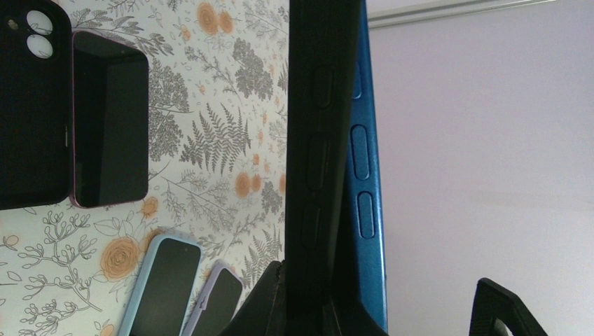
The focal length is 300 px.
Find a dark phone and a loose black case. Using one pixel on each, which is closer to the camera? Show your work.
Dark phone: pixel (108, 119), depth ≈ 26.7 cm
Loose black case: pixel (32, 105), depth ≈ 21.7 cm
Comparison: 21.7 < 26.7
Closer: loose black case
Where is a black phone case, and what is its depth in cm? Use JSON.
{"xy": [322, 140], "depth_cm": 5.9}
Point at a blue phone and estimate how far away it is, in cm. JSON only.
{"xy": [366, 161], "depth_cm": 7.5}
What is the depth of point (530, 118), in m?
0.624
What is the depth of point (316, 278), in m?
0.068
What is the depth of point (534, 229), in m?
0.629
